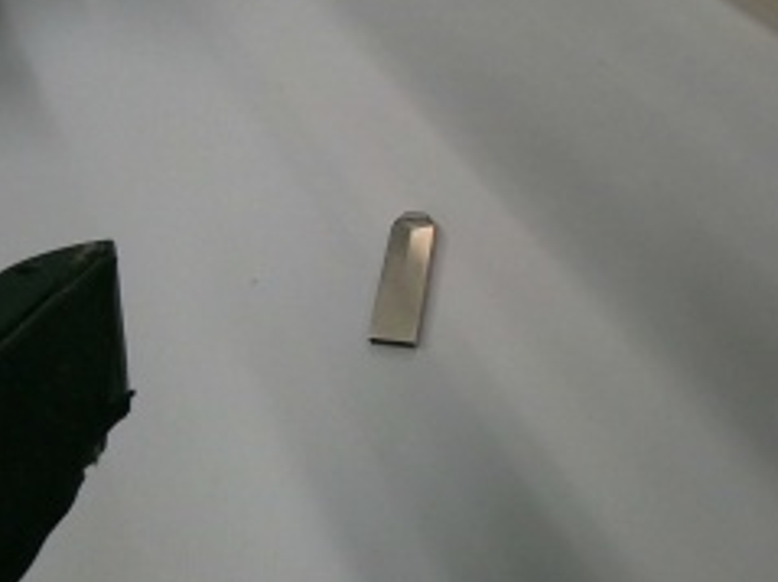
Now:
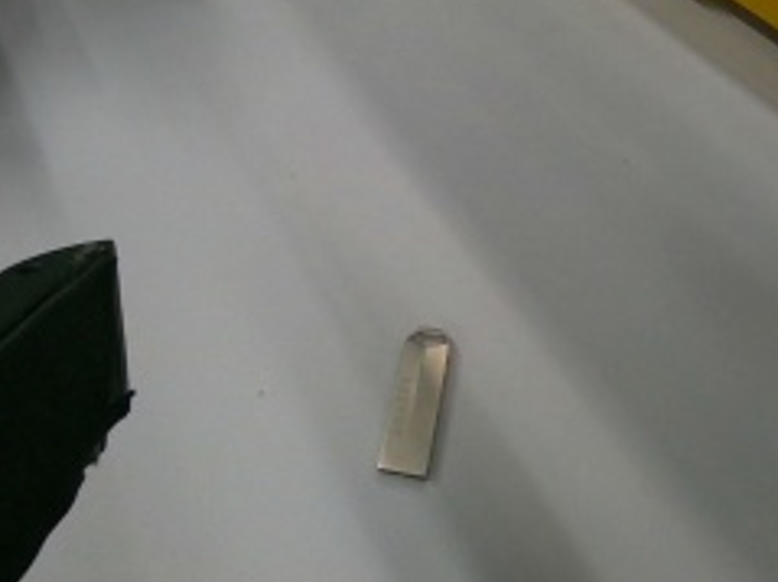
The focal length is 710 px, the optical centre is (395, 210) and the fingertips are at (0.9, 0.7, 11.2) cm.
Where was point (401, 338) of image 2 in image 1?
[388, 225]
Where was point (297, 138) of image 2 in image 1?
[284, 55]
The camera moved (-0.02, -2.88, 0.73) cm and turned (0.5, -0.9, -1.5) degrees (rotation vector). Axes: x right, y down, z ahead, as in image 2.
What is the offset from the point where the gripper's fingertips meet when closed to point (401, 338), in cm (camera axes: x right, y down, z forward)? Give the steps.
Match in image 1: (388, 225)
Lens distortion: small
With the camera's turn undone = (388, 225) rotated by (-0.5, 0.9, 1.5) degrees = (399, 231)
Shift in y = 231 - 338 = -107 px
Pixels from centre = 231 - 210 = 21 px
Depth = (focal length * move down - pixels from centre * move ahead) / shift = (710 * (-2.88) - 21 * 0.73) / (-107) = (-2044.8 - 15.33) / (-107) = -2060.13 / (-107) = 19.3 cm
Right of the camera = (x - centre x) * depth / focal length = (401 - 395) * 19.3 / 710 = 0.2 cm
Down from the camera = (y - centre y) * depth / focal length = (338 - 210) * 19.3 / 710 = 3.5 cm
From the fingertips = (right, down, depth) - fingertips = (0.2, 3.5, 19.3) - (0.9, 0.7, 11.2) = (-0.7, 2.8, 8.1) cm
Would closing now pinch that exact spot? no
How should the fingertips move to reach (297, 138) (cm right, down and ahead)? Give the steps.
Match in image 1: (284, 55)
Lens distortion: small
With the camera's turn undone = (284, 55) rotated by (-0.5, 0.9, 1.5) degrees = (300, 59)
Shift in y = 59 - 138 = -79 px
Pixels from centre = 59 - 210 = -151 px
Depth = (focal length * move down - pixels from centre * move ahead) / shift = (710 * (-2.88) - (-151) * 0.73) / (-79) = (-2044.8 - (-110.23)) / (-79) = -1934.57 / (-79) = 24.5 cm
Right of the camera = (x - centre x) * depth / focal length = (297 - 395) * 24.5 / 710 = -3.4 cm
Down from the camera = (y - centre y) * depth / focal length = (138 - 210) * 24.5 / 710 = -2.5 cm
From the fingertips = (right, down, depth) - fingertips = (-3.4, -2.5, 24.5) - (0.9, 0.7, 11.2) = (-4.3, -3.2, 13.3) cm
Would closing now pinch that exact spot? no
